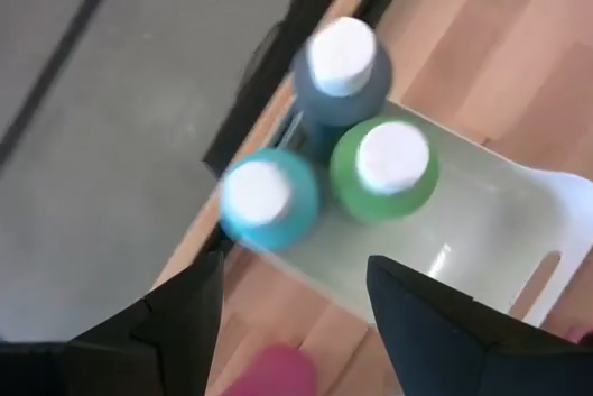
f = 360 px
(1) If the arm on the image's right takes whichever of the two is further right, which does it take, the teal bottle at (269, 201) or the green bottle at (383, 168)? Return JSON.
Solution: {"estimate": "the green bottle"}
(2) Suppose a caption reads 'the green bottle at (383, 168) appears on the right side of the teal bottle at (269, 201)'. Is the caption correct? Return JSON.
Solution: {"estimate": "yes"}
